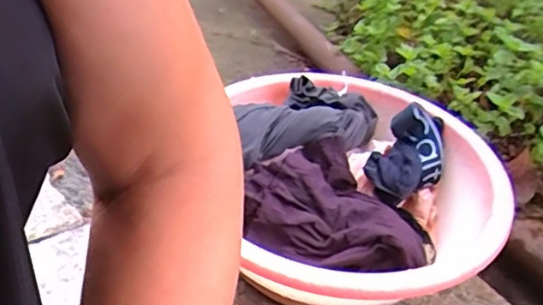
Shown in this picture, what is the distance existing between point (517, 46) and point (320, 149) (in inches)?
10.60

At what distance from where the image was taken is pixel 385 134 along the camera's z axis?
0.722 metres

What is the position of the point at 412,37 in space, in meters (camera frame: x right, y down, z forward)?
(0.221, -0.180, 0.900)

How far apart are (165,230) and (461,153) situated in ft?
1.616

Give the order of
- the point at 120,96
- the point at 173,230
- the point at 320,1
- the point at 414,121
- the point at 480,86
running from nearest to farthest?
the point at 120,96
the point at 173,230
the point at 414,121
the point at 480,86
the point at 320,1

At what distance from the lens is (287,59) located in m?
1.115

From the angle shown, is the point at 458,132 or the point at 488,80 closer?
the point at 458,132

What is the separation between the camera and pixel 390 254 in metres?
0.548

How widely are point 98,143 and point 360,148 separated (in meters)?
0.490

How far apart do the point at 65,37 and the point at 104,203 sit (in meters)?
0.105

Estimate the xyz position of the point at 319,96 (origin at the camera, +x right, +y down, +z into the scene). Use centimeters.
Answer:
(6.0, -7.0, 71.6)

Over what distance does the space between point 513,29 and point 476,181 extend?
0.950 ft

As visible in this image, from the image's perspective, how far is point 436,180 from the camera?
2.228ft

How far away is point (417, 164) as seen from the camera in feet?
2.138

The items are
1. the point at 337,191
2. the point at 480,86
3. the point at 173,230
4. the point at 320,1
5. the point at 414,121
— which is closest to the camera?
the point at 173,230

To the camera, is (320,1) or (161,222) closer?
(161,222)

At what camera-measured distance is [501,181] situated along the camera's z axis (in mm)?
594

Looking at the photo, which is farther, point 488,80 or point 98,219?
point 488,80

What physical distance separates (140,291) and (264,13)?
3.236 ft

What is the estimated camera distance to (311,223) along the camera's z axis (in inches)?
22.25

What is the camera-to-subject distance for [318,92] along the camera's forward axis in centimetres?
72.1

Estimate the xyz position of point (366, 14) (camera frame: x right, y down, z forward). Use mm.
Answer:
(180, -264, 1096)

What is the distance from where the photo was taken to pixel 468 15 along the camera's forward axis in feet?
2.750
